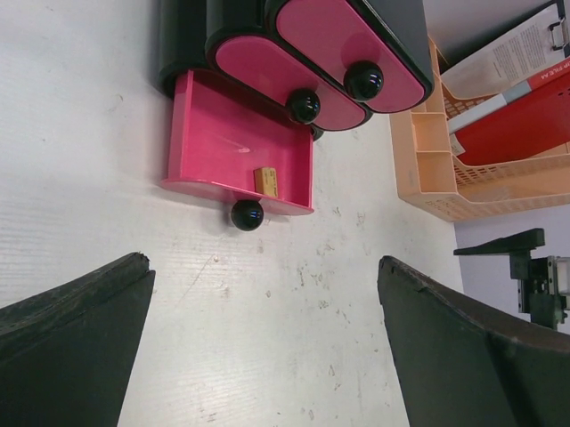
<question>Which direction, left or right, aligns the end effector with the black knob at x=362, y=79?</question>
<answer>right</answer>
<question>What depth does the camera see the black knob at x=362, y=79 at?</question>
<answer>about 28.7 cm</answer>
